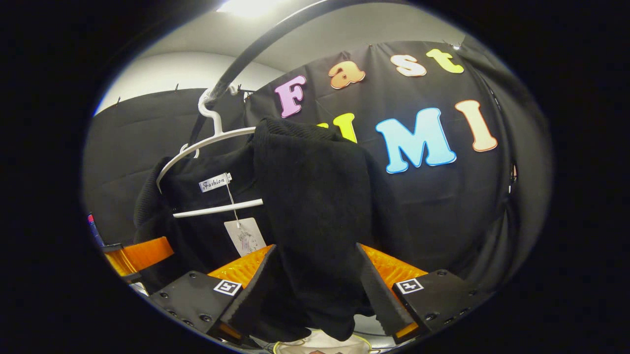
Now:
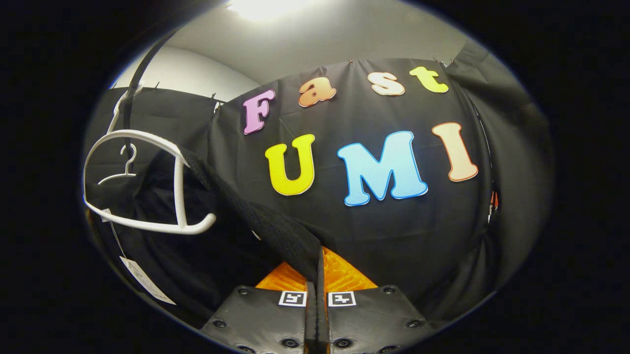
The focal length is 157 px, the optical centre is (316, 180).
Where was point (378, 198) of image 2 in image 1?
[415, 166]
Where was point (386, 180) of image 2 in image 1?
[420, 150]
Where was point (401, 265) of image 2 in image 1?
[436, 226]
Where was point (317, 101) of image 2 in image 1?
[349, 83]
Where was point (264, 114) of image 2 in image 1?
[299, 98]
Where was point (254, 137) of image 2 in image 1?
[293, 119]
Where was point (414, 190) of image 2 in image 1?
[445, 158]
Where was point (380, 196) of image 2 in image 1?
[416, 164]
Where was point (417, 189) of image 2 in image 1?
[447, 157]
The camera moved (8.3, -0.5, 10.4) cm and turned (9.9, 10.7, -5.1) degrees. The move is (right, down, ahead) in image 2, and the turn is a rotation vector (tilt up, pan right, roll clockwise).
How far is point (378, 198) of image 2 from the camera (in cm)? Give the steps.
Match in image 1: (415, 166)
Lens distortion: too large to triangulate
Depth: about 55.2 cm
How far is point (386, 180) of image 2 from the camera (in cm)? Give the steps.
Match in image 1: (420, 150)
Lens distortion: too large to triangulate
Depth: about 55.0 cm
